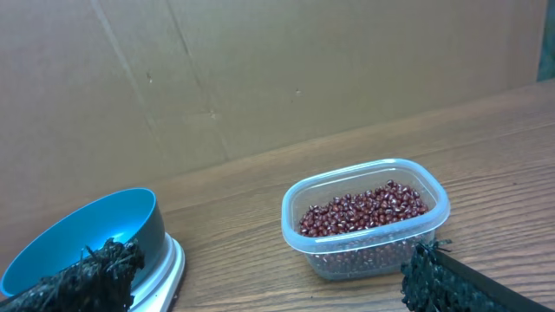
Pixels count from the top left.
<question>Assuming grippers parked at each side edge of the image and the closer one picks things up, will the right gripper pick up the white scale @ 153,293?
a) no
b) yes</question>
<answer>a</answer>
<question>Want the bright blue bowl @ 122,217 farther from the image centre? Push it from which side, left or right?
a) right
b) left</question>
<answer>a</answer>
